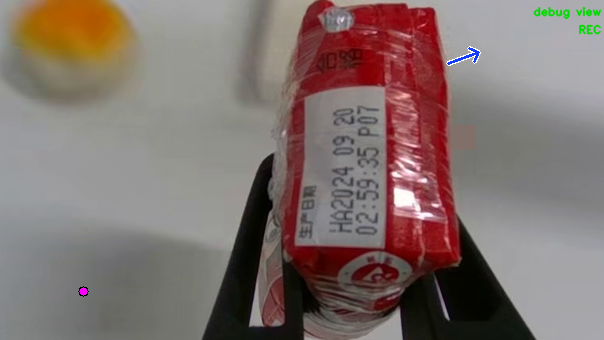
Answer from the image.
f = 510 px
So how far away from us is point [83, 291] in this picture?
Point [83, 291] sits about 9.6 inches away.

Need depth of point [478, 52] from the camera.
I'd say 12.2 inches.

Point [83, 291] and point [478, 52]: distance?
I get 10.1 inches.

